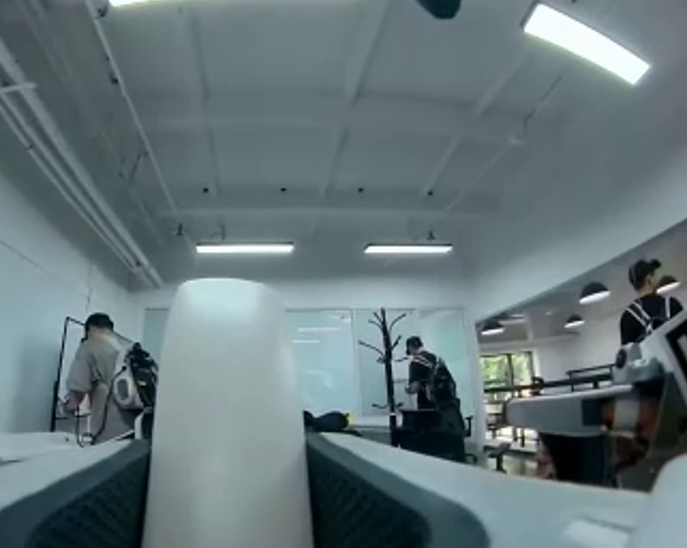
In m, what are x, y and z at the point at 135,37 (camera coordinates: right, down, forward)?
(-1.491, -1.966, 1.894)

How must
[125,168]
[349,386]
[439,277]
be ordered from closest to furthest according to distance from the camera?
1. [125,168]
2. [349,386]
3. [439,277]

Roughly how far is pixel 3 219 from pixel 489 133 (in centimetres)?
484.8

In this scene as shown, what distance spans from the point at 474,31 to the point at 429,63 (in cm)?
49.9

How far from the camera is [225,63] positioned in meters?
2.410

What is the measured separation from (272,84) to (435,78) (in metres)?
1.577

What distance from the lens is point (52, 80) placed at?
5.712 ft

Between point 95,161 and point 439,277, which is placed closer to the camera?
point 95,161

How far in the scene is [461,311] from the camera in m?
5.776

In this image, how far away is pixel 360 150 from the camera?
389.1 centimetres

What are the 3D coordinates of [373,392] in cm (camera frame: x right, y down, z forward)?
(50.3, 176.2, 485.3)

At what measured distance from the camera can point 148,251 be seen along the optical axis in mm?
4365

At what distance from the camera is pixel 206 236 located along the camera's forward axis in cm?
482.1

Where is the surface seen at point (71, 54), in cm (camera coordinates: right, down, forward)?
(-197.8, -183.8, 167.0)

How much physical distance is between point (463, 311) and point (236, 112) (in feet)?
15.627

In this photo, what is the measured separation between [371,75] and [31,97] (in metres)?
2.813

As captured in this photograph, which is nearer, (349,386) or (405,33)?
(405,33)

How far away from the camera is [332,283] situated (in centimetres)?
529.5

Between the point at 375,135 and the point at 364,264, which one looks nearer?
the point at 375,135

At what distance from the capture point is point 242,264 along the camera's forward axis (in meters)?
5.021

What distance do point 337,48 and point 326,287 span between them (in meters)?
3.462

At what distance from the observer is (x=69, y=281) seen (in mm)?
2472

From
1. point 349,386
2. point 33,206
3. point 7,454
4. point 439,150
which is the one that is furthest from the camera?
point 349,386
